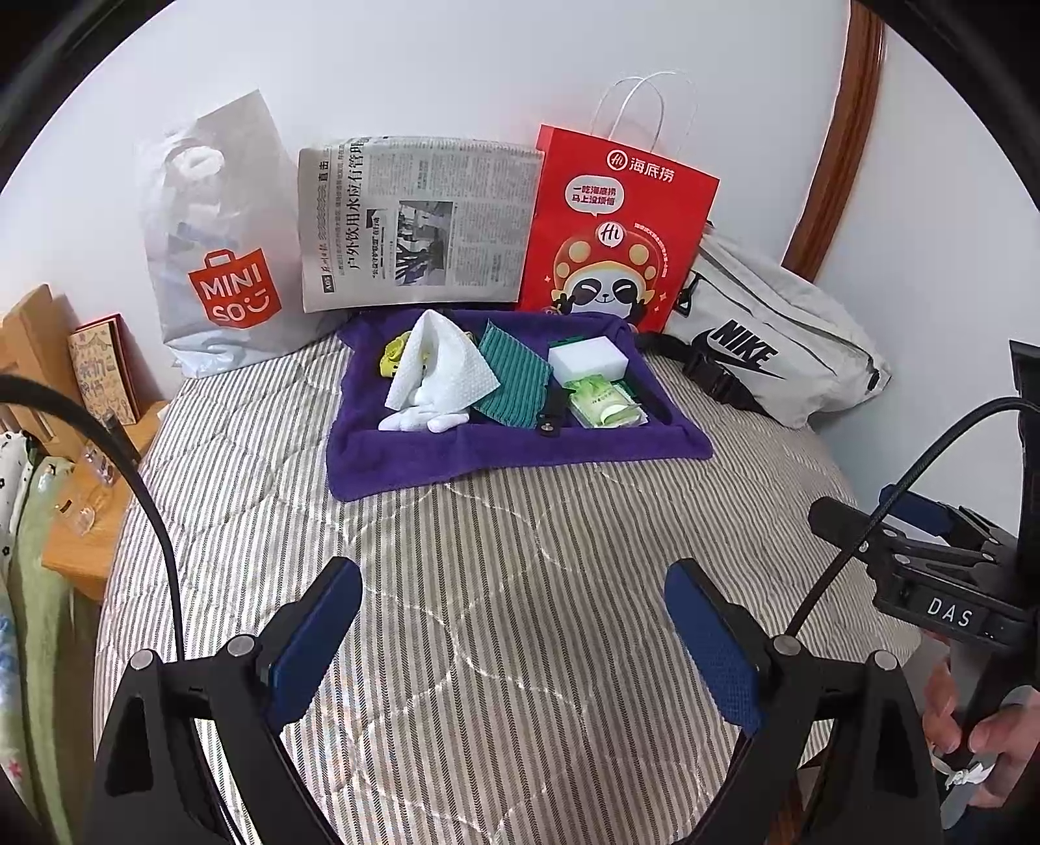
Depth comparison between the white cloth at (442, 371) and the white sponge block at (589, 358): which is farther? the white sponge block
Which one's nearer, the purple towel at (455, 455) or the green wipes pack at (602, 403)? the purple towel
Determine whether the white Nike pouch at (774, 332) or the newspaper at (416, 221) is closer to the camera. the newspaper
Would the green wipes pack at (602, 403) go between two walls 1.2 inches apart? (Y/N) N
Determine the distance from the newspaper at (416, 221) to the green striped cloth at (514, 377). 8.4 inches
